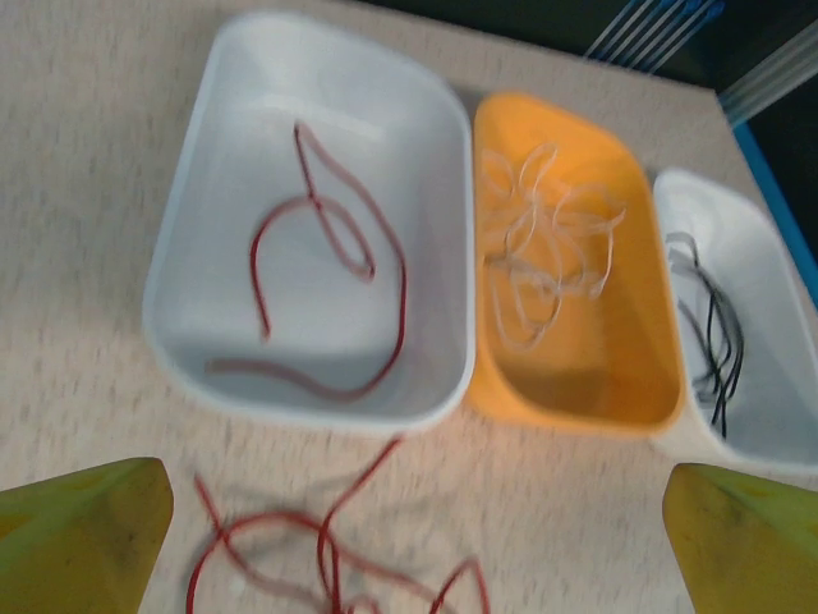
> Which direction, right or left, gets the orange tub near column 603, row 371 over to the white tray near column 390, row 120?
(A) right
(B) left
B
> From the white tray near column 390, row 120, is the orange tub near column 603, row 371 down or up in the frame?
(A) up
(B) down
B
